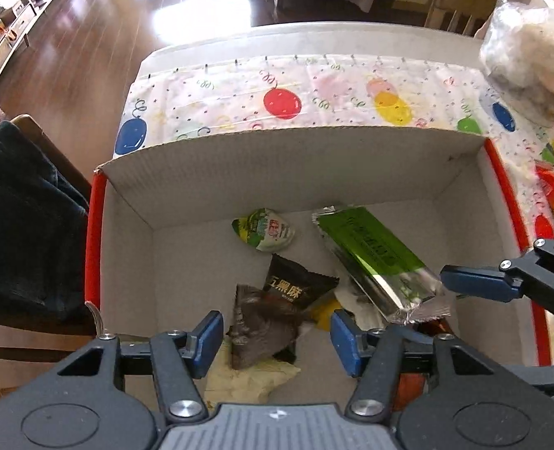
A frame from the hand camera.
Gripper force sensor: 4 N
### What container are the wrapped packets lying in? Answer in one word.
Box

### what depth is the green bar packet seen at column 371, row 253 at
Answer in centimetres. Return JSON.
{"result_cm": 21.5}

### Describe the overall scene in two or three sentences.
An open cardboard box holding several small wrapped packets sits on a table covered with a balloon-patterned cloth. Black gripper fingers reach in from the bottom of the view. A wooden floor and some dark fabric are visible around the table.

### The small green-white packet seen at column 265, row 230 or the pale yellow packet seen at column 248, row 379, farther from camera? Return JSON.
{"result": "small green-white packet"}

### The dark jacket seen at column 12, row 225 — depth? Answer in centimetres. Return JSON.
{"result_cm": 32.6}

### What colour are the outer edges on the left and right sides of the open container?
Red

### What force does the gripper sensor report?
The gripper force sensor reports 4 N.

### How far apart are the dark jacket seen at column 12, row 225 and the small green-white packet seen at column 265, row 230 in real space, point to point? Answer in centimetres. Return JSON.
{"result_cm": 38.1}

